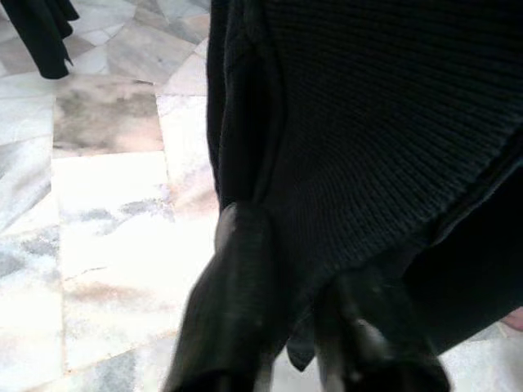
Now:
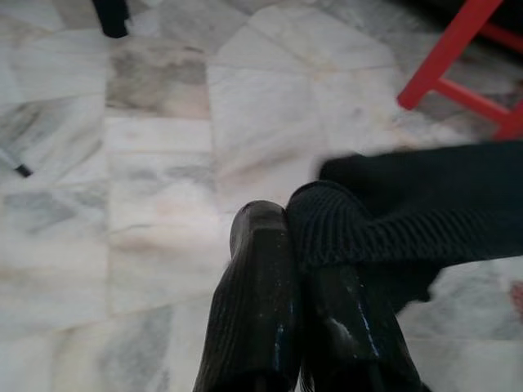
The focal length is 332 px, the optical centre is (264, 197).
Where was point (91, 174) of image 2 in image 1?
[40, 220]
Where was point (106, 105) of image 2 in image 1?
[54, 147]
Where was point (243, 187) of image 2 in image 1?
[202, 215]
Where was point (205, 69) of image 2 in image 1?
[155, 100]
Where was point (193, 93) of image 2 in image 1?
[144, 125]
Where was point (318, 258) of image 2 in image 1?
on the gripper
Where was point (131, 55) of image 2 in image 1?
[78, 94]
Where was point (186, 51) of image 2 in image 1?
[135, 84]
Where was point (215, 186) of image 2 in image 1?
[172, 218]
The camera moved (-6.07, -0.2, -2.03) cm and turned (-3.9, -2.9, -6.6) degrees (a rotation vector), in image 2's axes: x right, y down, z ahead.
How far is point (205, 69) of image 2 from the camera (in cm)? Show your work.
In image 1: (155, 100)
Lens distortion: small
Without the rotation = (155, 100) rotated by (3.9, 2.9, 6.6) degrees = (184, 65)
Disparity in x = 184 - 205 = -21 px
Pixels from centre = 184 - 264 = -80 px
Depth = (focal length × move right - pixels from centre × move ahead) / disparity = (332 × (-6.07) - (-80) × (-2.03)) / (-21) = (-2015.24 - 162.4) / (-21) = -2177.64 / (-21) = 103.7 cm
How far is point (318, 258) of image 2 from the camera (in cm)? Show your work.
In image 1: it moves with the camera, so can't triangulate
Depth by eye ≈ 6.5 cm
